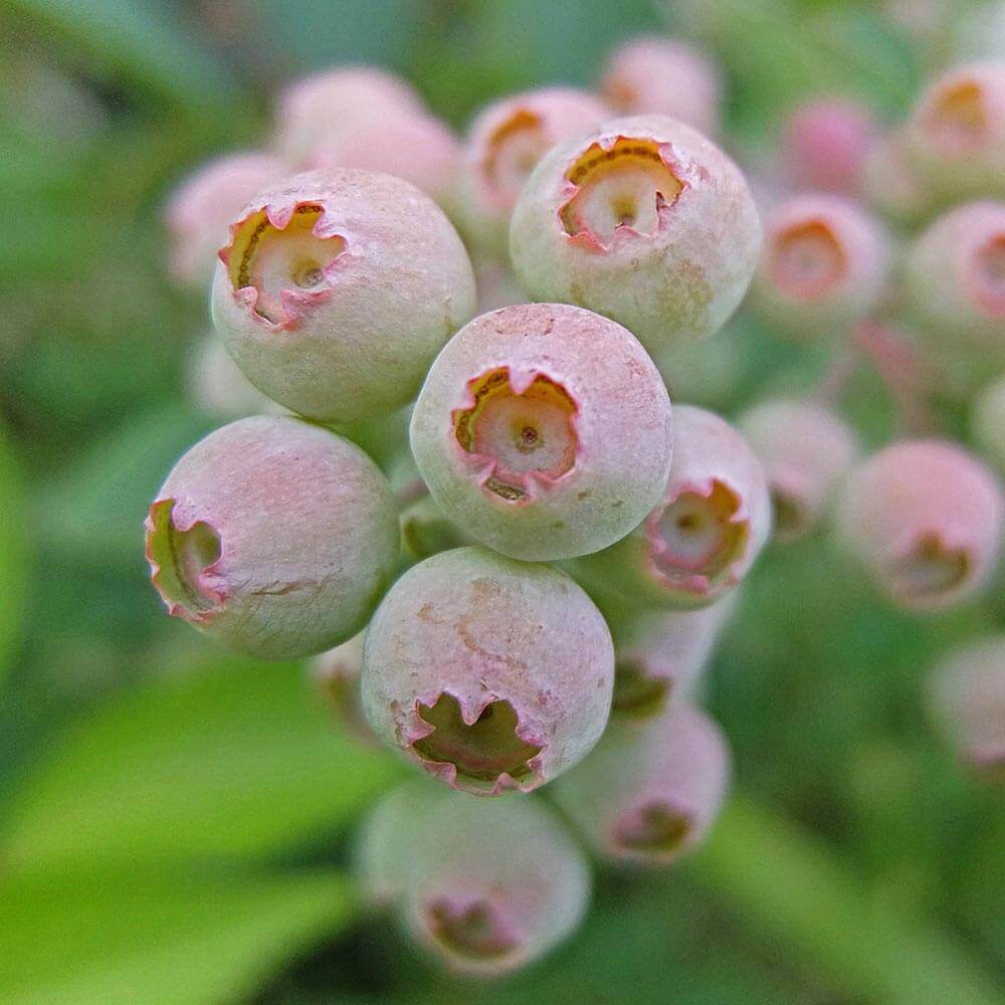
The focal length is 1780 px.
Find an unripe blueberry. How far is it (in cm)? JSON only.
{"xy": [544, 430], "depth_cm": 7.6}
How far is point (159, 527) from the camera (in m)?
0.080
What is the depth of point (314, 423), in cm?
8.4
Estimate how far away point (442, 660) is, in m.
0.076
